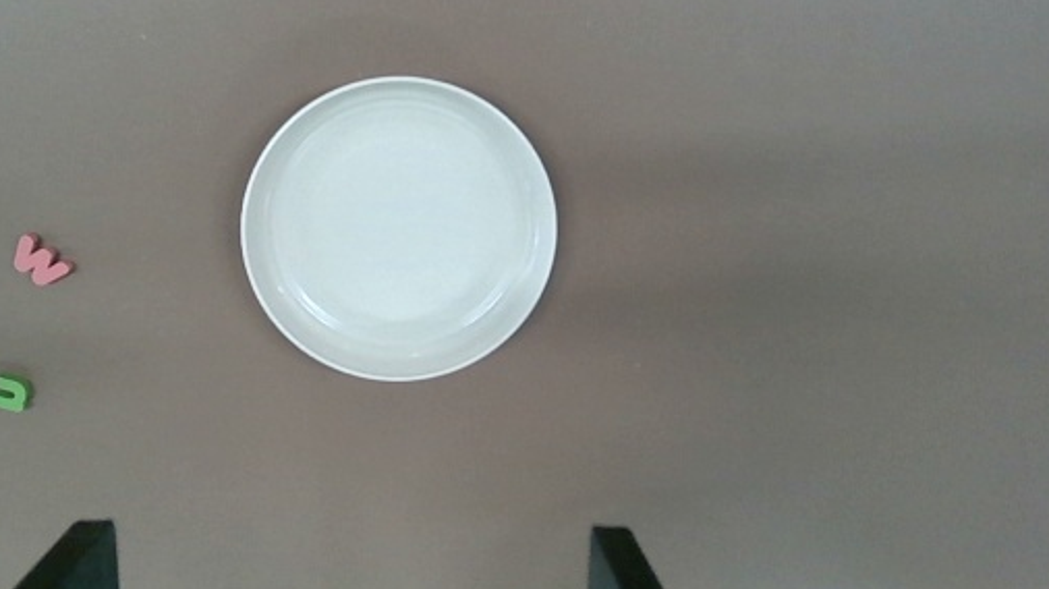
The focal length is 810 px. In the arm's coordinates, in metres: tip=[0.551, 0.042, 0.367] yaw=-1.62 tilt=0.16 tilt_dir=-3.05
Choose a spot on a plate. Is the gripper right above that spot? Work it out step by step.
Plate: pixel (397, 206)
Going straight down, the gripper lands at: (377, 193)
Error right in the image: about 0.011 m
Error up in the image: about -0.009 m
Image right, in the arm's axes = (cos(yaw), sin(yaw)) = (cos(-1.62), sin(-1.62)) = (-0.049, -0.999)
Image up, in the arm's axes = (-sin(yaw), cos(yaw)) = (0.999, -0.049)
Move = error right * image right + error up * image up = 0.011 * (-0.049, -0.999) + (-0.009) * (0.999, -0.049) = (-0.010, -0.011) m
Goal = tip + move = (0.551, 0.042) + (-0.010, -0.011) = (0.541, 0.031) m
Length of the move = sqrt((-0.010)^2 + (-0.011)^2) = 0.015 m
Lined up (within 0.02 m)? 0.015 < 0.02, so yes
